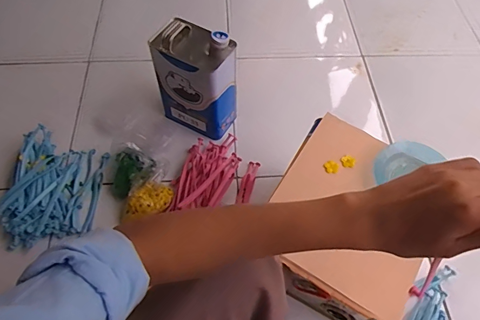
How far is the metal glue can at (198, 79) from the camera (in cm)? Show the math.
Endpoints: (192, 22), (192, 129)
Real span ≈ 24.8 cm
Span in the image = 129 - 22 = 107 px
Focal length ≈ 380 px
Distance from the camera = focal length × real span / span in the image = 380 × 24.8 / 107 = 88.1 cm
